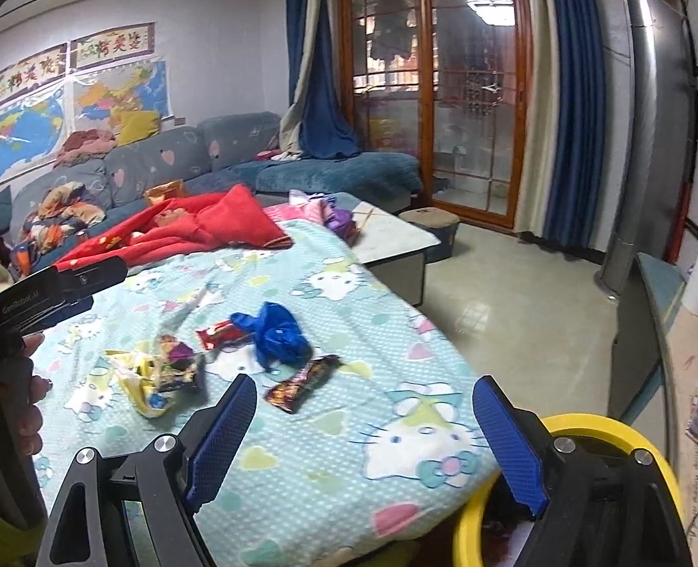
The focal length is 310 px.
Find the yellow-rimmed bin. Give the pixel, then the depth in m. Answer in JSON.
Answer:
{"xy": [602, 431], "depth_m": 0.235}

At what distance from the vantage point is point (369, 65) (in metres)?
2.324

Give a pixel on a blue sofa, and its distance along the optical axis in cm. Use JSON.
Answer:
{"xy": [245, 142], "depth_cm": 267.0}

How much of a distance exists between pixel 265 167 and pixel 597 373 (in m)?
2.411

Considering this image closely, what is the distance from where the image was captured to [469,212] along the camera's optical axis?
7.418 feet

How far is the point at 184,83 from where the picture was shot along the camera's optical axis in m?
2.272

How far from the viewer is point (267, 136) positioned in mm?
2810

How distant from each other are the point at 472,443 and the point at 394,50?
2869mm

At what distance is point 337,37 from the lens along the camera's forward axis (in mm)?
2194

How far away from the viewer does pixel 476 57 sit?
5.748 feet

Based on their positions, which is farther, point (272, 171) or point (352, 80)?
point (352, 80)

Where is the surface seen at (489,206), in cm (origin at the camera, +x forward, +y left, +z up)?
(222.1, -108.8, 61.3)

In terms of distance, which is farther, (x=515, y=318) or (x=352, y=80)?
(x=352, y=80)

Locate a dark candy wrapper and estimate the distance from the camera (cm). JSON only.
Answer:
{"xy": [304, 383], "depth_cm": 27.1}

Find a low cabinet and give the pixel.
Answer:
(693, 381)

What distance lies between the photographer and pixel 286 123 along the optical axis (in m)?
2.333

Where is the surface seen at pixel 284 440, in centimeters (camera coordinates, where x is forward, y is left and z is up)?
(22.8, 5.4, -12.7)

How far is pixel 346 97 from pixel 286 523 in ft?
9.838

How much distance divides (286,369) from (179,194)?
865mm

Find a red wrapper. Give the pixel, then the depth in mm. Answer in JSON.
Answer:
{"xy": [217, 333], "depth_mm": 329}

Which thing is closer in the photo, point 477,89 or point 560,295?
point 560,295

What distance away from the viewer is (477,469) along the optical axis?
0.199 metres

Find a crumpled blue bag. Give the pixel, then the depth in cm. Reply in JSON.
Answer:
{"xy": [279, 337], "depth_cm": 30.4}
